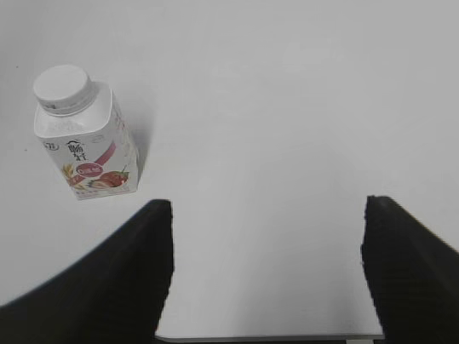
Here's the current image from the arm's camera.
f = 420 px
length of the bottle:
12.2 cm
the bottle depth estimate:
31.8 cm
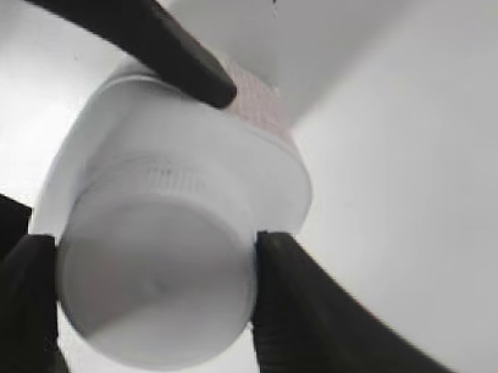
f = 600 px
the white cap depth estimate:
11.4 cm
